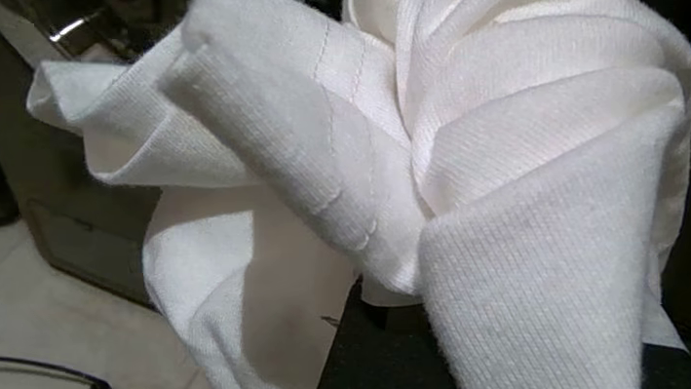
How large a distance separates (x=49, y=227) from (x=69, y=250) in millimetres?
37

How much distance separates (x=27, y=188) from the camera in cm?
78.4

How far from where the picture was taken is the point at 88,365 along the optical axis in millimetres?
816

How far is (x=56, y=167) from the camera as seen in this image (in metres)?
0.723

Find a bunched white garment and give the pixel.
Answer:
(463, 128)

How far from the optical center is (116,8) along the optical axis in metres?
0.543

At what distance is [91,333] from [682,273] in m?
0.698

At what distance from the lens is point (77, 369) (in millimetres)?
812

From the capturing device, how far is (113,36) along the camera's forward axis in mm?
566

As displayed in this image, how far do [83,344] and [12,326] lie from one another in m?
0.094

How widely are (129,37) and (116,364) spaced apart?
0.437 meters

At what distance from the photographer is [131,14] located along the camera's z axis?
21.31 inches

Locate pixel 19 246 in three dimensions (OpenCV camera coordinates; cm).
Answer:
(-44.6, 6.9, 93.7)

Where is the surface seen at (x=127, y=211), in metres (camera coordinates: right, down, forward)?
(-0.233, 0.016, 0.720)

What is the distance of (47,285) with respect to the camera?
2.927 feet
